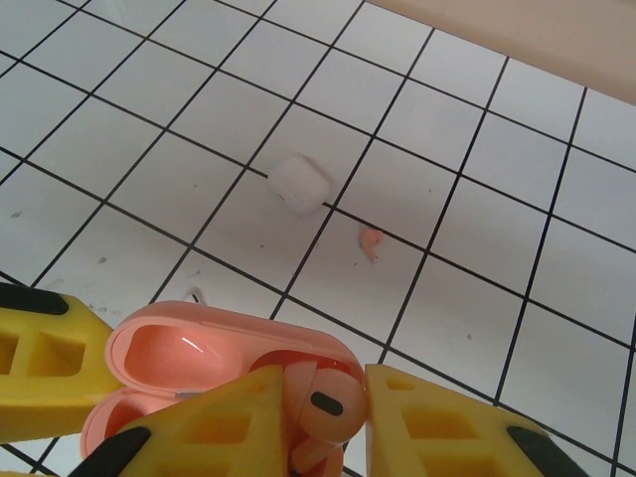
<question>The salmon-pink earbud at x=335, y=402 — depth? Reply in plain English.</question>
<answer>The distance from the camera to the salmon-pink earbud at x=335, y=402 is 8.2cm.</answer>
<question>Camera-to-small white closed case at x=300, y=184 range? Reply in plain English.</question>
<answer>The range from the camera to the small white closed case at x=300, y=184 is 38.0cm.</answer>
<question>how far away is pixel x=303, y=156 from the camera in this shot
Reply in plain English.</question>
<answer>The photo places pixel x=303, y=156 at a depth of 41.2cm.</answer>
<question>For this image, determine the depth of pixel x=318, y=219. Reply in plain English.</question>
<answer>The range from the camera to pixel x=318, y=219 is 38.4cm.</answer>
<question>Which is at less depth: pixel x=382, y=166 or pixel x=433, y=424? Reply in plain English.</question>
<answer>Measured from the camera, the closer of pixel x=382, y=166 and pixel x=433, y=424 is pixel x=433, y=424.</answer>
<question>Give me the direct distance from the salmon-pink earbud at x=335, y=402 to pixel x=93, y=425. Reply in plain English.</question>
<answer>A string stretched from the salmon-pink earbud at x=335, y=402 to pixel x=93, y=425 would measure 5.3cm.</answer>
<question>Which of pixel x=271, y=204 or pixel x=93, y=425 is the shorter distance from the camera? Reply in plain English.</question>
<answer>Looking at pixel x=271, y=204 and pixel x=93, y=425, the camera sits closer to pixel x=93, y=425.</answer>
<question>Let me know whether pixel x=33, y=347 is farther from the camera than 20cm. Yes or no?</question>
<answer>no</answer>
